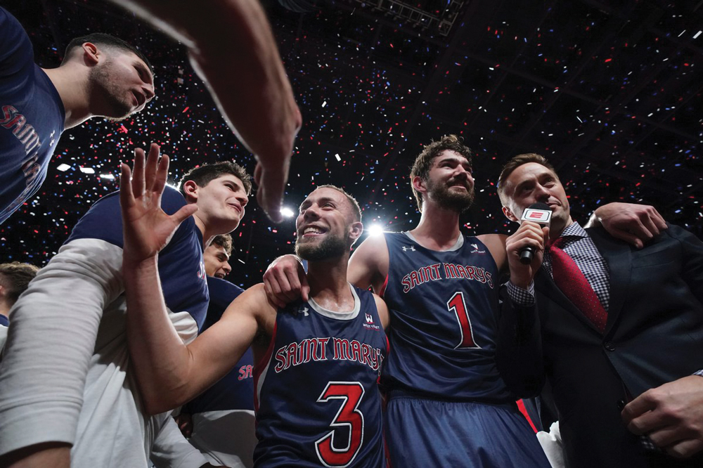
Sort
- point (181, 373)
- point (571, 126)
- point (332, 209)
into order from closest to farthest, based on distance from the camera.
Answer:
point (181, 373) → point (332, 209) → point (571, 126)

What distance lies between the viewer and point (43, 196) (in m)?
5.54

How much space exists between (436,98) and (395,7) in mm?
1224

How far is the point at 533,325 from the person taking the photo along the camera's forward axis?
142cm

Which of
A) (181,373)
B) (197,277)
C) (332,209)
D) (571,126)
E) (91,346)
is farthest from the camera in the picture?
(571,126)

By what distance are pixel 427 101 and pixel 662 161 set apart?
3642mm

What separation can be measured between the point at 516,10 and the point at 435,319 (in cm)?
356

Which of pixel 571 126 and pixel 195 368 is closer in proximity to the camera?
pixel 195 368

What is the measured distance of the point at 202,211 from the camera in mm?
2078

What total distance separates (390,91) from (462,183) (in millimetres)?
2680

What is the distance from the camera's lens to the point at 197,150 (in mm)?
4457

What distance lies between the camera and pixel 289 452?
1.21 meters

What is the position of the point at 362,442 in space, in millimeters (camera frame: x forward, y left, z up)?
(1306, -39, -737)

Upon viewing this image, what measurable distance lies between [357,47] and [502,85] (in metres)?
1.83

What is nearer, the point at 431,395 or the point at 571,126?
the point at 431,395

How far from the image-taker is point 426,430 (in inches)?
53.9

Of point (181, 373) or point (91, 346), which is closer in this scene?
point (91, 346)

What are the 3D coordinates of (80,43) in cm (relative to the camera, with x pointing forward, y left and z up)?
(168, 123, 87)

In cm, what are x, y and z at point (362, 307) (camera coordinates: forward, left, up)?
(171, -5, -34)

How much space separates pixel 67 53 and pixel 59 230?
568 cm

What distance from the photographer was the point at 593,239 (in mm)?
1674

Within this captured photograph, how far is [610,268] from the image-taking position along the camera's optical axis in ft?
4.80

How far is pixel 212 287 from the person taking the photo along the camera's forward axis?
92.2 inches
